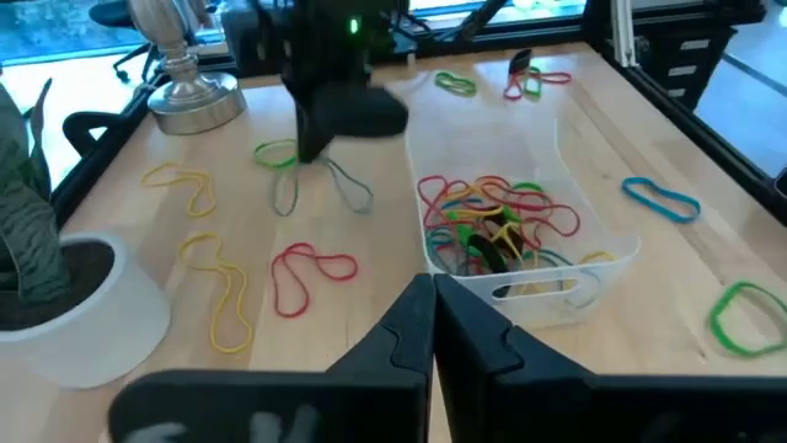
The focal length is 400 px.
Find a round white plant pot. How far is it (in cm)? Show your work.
Pixel: (83, 348)
Endpoints: (52, 380), (132, 256)
Size in the image = sqrt((132 - 52)^2 + (380 - 256)^2) = 148 px
Real size ≈ 10.0 cm
Distance from the camera = focal length * real size / size in the image = 400 * 10.0 / 148 = 27.0 cm
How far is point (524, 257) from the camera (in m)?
0.338
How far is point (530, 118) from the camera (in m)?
0.509
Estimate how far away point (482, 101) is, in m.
0.550
